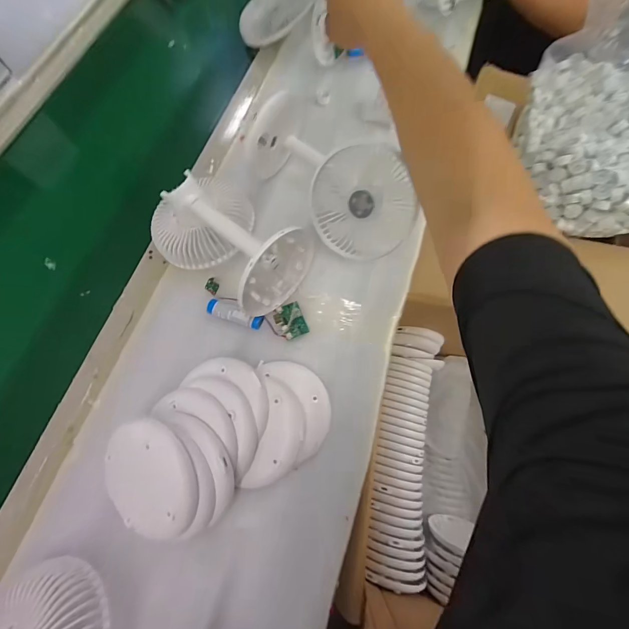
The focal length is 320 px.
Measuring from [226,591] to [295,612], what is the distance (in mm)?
75

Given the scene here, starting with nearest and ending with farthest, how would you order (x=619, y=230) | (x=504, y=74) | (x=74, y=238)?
(x=619, y=230)
(x=74, y=238)
(x=504, y=74)

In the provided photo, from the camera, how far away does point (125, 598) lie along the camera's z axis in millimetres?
307

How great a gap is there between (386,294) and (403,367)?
193 mm

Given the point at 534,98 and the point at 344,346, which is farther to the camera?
the point at 534,98

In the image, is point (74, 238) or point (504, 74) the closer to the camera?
point (74, 238)

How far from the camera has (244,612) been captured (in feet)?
1.01

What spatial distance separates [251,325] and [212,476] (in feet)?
0.53

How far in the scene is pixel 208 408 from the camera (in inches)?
12.37

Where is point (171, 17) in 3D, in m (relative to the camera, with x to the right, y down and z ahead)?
(-0.285, -0.593, 0.645)

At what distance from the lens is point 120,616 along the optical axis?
0.30 m

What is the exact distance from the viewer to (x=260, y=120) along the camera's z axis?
362 millimetres

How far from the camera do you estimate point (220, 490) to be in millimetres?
287

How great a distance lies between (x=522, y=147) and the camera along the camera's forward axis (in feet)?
1.75

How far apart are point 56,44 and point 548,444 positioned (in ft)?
2.86

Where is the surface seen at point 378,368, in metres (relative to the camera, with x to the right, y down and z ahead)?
(0.075, 0.064, 0.379)

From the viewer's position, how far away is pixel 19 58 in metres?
0.53

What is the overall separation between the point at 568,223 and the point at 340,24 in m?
0.43

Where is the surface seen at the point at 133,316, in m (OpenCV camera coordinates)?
(-0.226, 0.003, 0.403)

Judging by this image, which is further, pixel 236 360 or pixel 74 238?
pixel 74 238

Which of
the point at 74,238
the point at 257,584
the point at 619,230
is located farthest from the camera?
the point at 74,238

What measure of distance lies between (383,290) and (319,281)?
80mm

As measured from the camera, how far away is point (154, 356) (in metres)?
0.37
